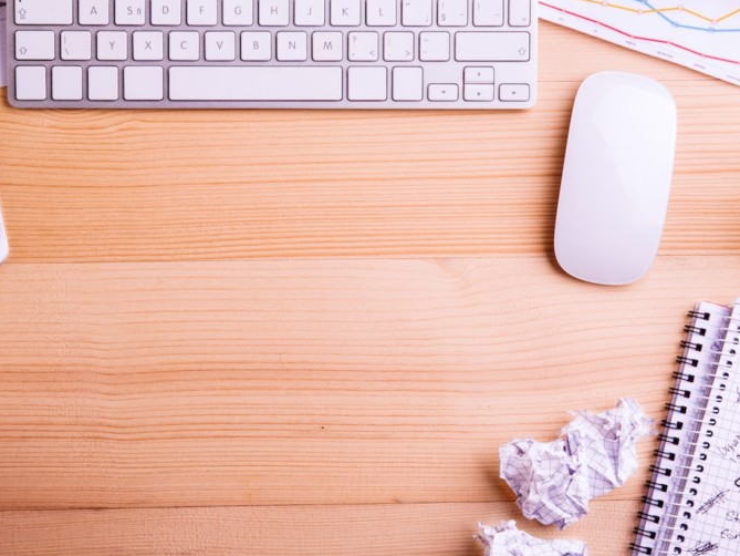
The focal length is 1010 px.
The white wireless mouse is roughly 2.2 inches across.
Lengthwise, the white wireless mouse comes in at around 4.4 inches.
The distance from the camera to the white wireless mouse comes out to 20.7 inches.
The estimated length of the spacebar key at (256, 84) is 3.6 inches.
